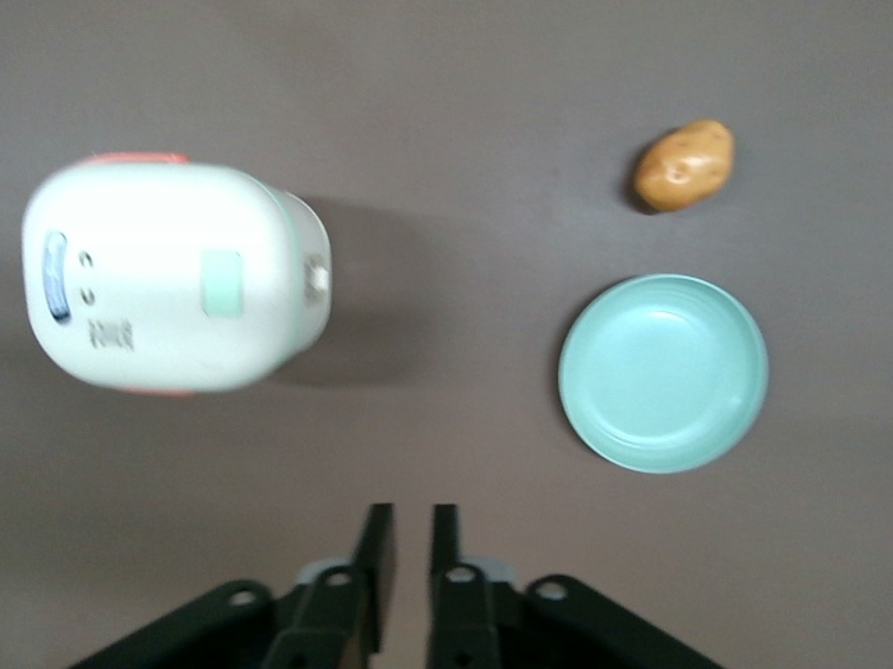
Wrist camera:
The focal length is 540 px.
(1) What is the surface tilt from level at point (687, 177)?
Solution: 14 degrees
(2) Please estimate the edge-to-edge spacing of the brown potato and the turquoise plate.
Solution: 6 centimetres
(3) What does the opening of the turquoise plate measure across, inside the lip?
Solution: 19 centimetres
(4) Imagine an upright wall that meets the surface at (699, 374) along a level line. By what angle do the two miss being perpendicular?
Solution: 1 degree
